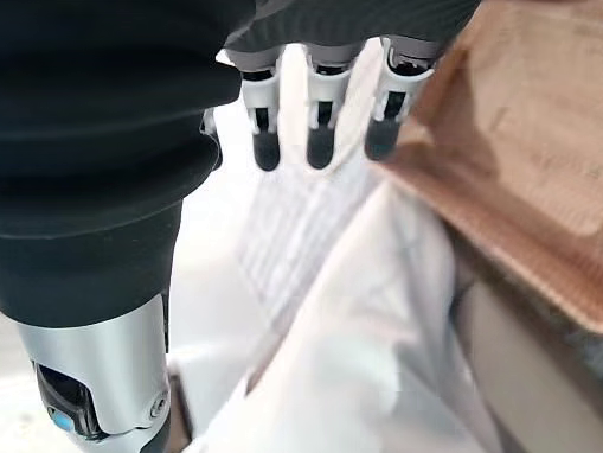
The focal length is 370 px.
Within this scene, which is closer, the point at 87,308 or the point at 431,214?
the point at 87,308

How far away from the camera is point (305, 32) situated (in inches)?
4.30

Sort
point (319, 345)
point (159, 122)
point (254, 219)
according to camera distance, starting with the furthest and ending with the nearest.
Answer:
point (254, 219) → point (319, 345) → point (159, 122)

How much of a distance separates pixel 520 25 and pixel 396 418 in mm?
507

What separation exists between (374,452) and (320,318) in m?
0.163

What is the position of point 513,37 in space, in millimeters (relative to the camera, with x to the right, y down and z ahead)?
(272, -242, 527)

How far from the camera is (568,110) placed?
480 mm

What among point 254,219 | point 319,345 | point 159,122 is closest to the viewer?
point 159,122

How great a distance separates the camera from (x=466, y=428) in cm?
38.9

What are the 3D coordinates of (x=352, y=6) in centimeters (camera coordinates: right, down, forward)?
(1.2, -5.4, 9.9)

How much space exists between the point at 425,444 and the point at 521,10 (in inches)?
21.10

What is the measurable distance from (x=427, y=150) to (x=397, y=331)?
1.000 ft

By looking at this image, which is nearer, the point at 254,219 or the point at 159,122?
the point at 159,122

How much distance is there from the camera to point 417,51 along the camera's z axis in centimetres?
13.2

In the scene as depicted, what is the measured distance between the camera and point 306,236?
1.096 m

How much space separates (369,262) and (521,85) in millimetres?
295

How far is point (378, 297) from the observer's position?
1.525ft

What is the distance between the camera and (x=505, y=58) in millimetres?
535

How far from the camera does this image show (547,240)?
1.532 ft

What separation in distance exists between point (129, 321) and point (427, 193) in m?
0.487

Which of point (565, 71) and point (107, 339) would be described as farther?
point (565, 71)

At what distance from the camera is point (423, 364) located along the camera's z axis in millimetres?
417

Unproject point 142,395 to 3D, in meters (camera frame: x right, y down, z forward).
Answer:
(-0.031, 0.033, 0.068)
